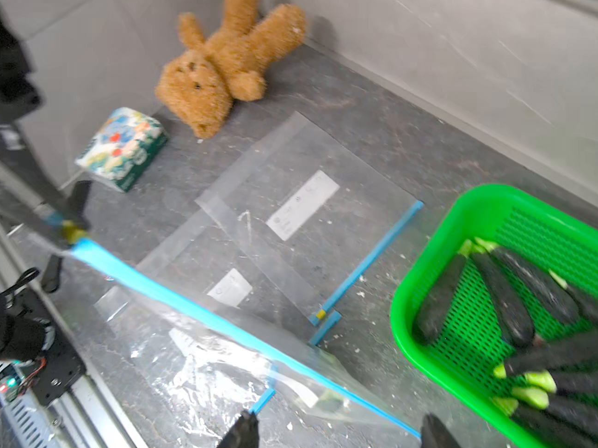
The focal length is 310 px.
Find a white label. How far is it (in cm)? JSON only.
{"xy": [298, 209], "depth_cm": 55.6}
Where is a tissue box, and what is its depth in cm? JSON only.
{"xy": [128, 140], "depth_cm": 57.9}
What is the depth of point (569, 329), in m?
0.438
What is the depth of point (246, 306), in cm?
49.8
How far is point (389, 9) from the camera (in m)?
0.559
